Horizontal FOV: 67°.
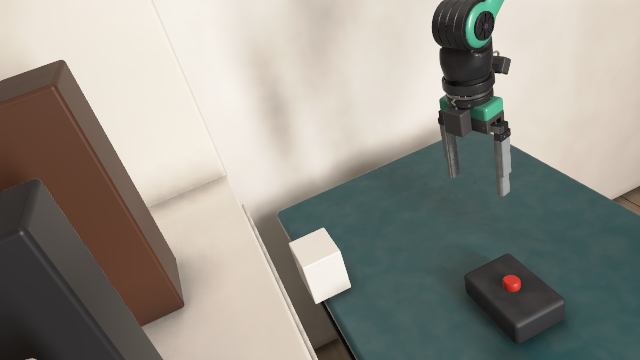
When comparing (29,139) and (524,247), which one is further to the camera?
(524,247)

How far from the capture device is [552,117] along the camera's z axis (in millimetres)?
1686

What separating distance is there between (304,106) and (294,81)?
7.7cm

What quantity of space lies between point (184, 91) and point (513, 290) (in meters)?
0.613

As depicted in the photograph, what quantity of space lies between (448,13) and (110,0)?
0.388 m

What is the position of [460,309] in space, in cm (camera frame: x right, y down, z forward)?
(25.0, 23.0, 86.6)

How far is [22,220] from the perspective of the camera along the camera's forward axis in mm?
199

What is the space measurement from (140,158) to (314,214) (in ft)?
2.354

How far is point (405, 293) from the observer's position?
928 millimetres

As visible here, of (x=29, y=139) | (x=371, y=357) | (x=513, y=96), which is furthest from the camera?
(x=513, y=96)

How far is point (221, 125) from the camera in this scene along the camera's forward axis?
127.3 cm

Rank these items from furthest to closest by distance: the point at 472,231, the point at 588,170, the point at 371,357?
the point at 588,170
the point at 472,231
the point at 371,357

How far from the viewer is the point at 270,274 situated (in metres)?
0.406

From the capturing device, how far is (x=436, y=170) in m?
1.233

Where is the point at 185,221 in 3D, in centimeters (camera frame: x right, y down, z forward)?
(-14.0, 4.3, 50.6)

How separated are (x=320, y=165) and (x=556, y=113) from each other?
2.866ft

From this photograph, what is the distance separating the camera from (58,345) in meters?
0.222

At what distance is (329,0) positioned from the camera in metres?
1.230

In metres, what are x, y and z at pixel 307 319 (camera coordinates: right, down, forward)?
(-0.043, 0.485, 1.693)

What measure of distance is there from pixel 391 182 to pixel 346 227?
190 millimetres

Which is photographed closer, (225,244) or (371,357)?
(225,244)

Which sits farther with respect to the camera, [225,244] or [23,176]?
[225,244]

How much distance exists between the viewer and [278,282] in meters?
0.454
